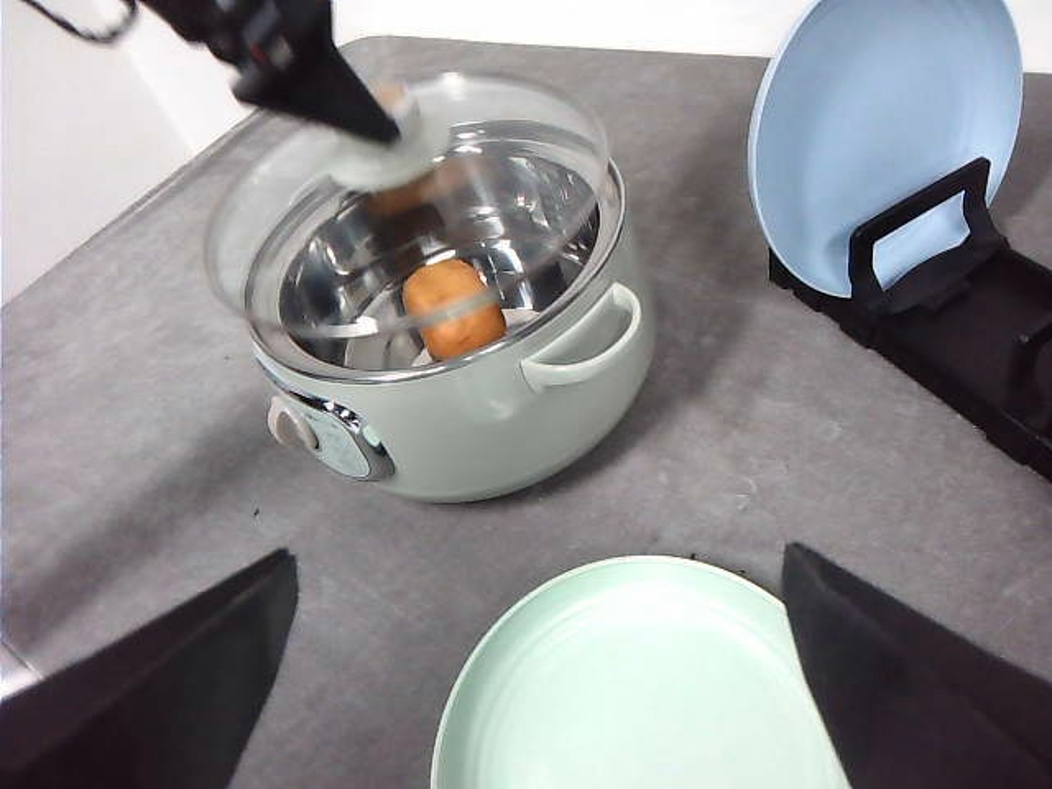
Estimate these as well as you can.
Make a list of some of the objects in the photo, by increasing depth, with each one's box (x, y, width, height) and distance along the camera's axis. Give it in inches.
- light green plate: [431, 557, 417, 232]; 14.9 in
- light blue plate: [748, 0, 274, 298]; 18.3 in
- black dish rack: [769, 158, 283, 322]; 18.4 in
- orange round food: [403, 258, 103, 102]; 18.6 in

